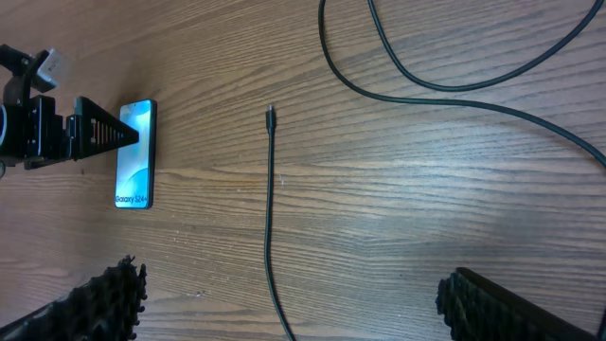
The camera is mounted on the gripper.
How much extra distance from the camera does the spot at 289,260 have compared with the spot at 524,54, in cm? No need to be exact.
8 centimeters
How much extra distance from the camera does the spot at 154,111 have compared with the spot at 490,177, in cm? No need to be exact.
19 centimeters
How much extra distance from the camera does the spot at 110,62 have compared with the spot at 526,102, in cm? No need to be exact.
26 centimeters
